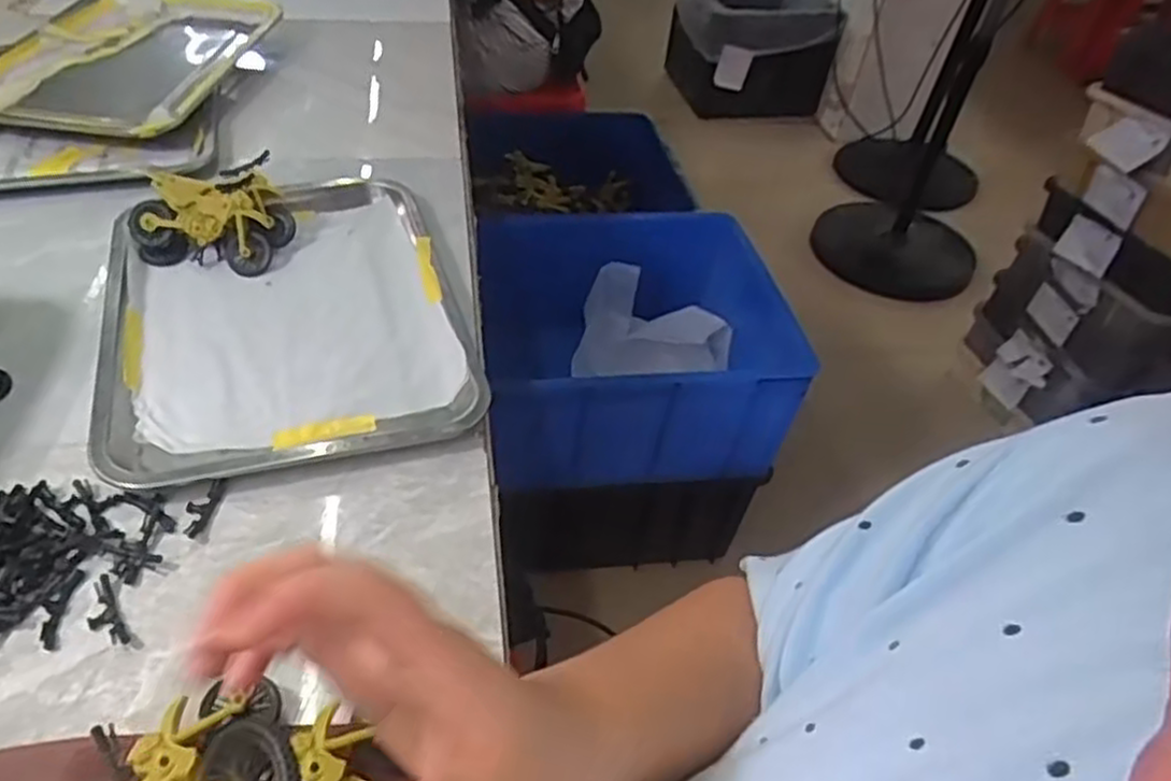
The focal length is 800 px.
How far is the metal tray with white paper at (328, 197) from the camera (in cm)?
63.1
